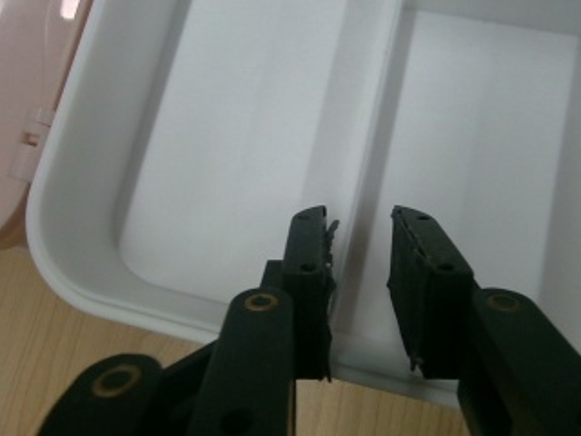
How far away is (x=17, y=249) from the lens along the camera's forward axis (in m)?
0.243

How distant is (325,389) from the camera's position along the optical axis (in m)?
0.208

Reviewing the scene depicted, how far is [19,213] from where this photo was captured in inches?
4.30

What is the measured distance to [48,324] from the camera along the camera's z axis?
0.234 metres

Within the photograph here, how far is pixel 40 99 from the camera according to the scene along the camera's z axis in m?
0.154

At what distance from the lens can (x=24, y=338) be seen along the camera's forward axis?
0.234m

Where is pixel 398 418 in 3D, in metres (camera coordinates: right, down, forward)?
(0.056, 0.105, 0.201)

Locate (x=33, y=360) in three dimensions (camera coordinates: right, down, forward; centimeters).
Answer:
(-14.4, 8.0, 23.2)

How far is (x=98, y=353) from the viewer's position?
227 mm

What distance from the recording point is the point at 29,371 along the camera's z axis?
23.1cm

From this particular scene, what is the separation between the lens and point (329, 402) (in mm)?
207
